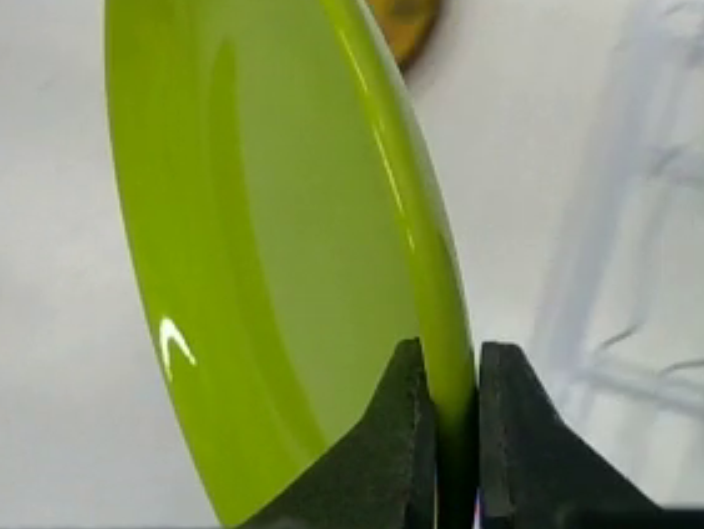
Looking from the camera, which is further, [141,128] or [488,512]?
[141,128]

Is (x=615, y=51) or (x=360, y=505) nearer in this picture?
(x=360, y=505)

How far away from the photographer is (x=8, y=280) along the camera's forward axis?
0.523 m

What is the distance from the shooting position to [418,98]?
0.503 meters

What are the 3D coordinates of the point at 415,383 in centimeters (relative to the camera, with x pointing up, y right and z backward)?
(-1.5, 0.8, -12.3)

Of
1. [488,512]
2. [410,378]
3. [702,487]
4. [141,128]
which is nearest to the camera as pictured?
[488,512]

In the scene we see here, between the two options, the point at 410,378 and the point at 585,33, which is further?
the point at 585,33

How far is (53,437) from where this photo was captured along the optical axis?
502 mm

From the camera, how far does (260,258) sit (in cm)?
21.3

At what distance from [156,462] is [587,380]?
0.211 m

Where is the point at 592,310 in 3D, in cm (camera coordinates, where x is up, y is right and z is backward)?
(-2.2, 11.7, -46.7)

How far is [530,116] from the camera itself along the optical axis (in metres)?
0.491

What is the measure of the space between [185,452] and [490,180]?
7.82 inches

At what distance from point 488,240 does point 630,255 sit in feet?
0.230

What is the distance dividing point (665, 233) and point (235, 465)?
1.003ft

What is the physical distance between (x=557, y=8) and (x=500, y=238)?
0.127 meters

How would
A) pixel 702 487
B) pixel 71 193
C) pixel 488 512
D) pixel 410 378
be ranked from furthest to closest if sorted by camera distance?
pixel 71 193, pixel 702 487, pixel 410 378, pixel 488 512

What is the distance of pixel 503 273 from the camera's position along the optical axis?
1.569ft

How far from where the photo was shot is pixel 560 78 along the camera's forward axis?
1.616 feet

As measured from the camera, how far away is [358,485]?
0.091 meters

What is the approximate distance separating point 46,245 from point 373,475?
1.503 ft

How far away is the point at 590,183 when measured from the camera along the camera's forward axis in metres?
0.479

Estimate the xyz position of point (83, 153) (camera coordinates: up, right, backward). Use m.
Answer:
(0.059, -0.139, -0.529)
